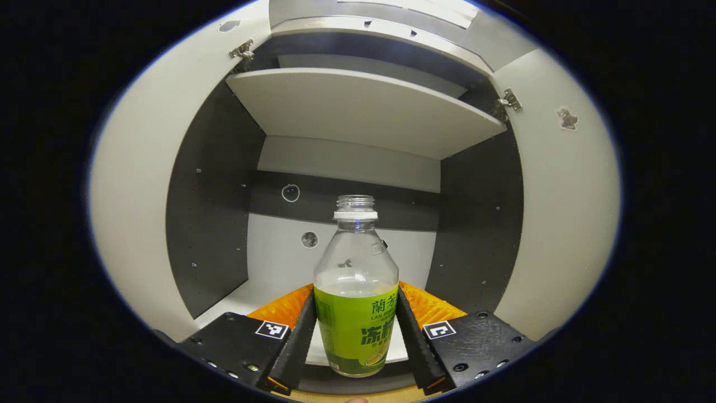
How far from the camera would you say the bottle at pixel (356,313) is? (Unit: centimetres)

about 9.2 centimetres

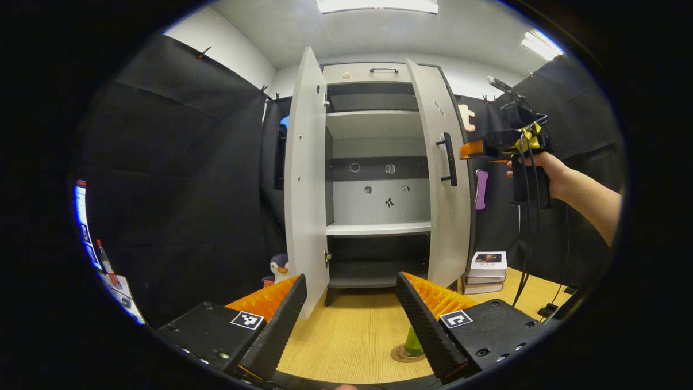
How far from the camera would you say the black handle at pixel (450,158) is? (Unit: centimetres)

about 40.3 centimetres

